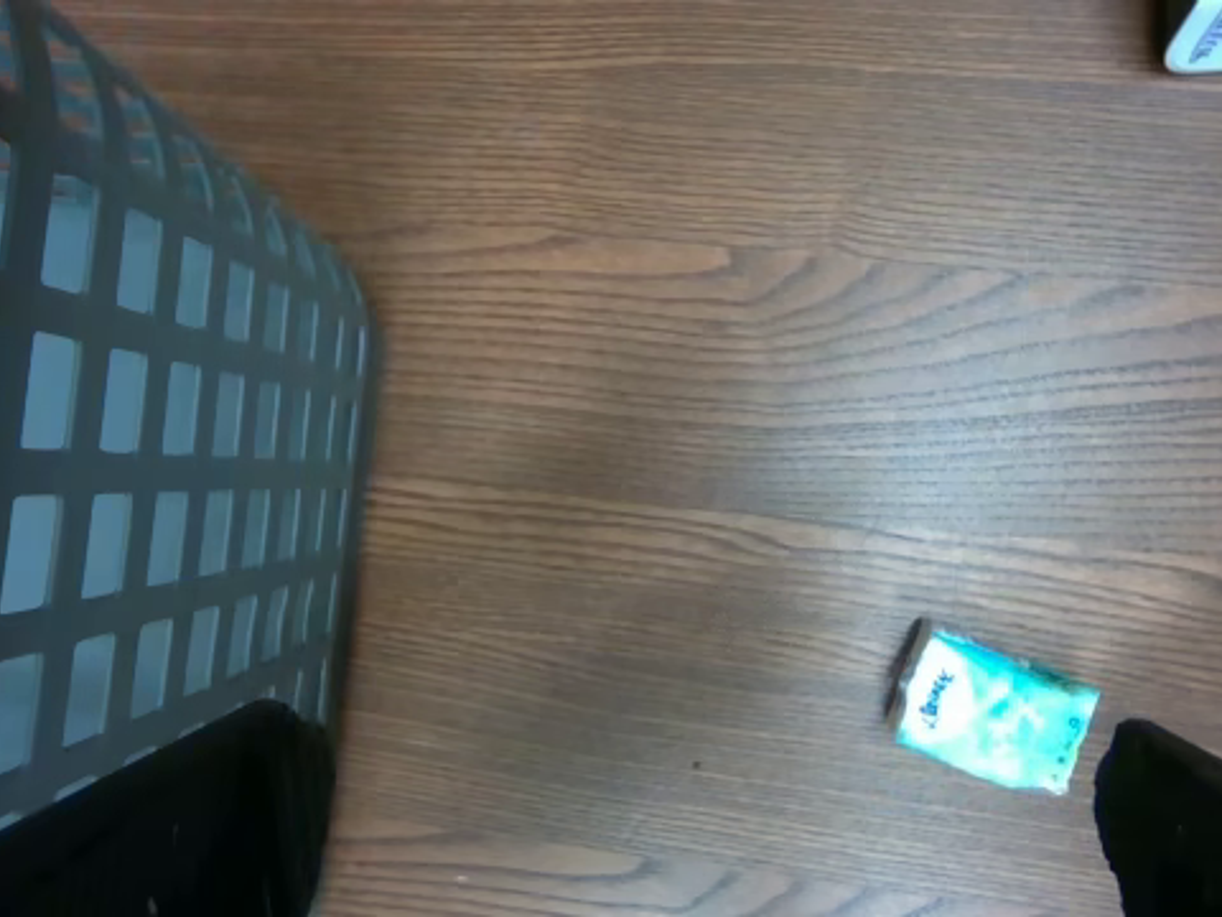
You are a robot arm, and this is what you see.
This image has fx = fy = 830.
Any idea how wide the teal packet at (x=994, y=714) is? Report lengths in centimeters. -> Probably around 4.9cm.
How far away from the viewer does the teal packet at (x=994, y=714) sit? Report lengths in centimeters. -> About 34.3cm.
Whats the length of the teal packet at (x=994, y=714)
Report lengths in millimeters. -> Approximately 77mm.
